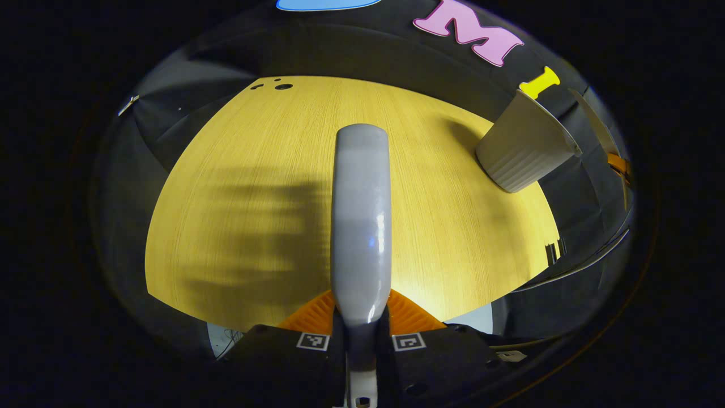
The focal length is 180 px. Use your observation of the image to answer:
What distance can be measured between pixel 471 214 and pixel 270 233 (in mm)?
299

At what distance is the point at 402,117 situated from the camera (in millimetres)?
365

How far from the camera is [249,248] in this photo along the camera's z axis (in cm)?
17.2

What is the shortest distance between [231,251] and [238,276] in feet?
0.109

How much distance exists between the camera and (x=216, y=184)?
0.195 meters

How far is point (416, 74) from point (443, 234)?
0.529 metres

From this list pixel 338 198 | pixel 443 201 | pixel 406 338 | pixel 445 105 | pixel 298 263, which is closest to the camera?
pixel 406 338

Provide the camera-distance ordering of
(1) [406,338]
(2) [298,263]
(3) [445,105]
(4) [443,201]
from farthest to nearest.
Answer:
(3) [445,105], (4) [443,201], (2) [298,263], (1) [406,338]

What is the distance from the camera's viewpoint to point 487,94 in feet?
1.328

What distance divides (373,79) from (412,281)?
60.8 cm

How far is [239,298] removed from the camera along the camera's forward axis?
14.1 cm

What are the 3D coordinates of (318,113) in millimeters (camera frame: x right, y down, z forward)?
(-88, -215, 311)

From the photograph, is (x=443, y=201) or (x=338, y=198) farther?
(x=443, y=201)

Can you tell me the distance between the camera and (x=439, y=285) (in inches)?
7.83

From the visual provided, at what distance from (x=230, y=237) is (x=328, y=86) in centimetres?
47.2

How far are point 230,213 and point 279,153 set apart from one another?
123 mm

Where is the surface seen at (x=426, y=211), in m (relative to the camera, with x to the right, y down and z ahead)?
(0.091, 0.007, 0.246)

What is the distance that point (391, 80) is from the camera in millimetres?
437

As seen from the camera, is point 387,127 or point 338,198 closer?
point 338,198

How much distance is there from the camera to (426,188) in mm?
268

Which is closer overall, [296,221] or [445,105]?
[296,221]

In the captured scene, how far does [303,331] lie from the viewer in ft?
0.223

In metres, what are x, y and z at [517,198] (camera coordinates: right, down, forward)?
(0.387, -0.027, 0.326)
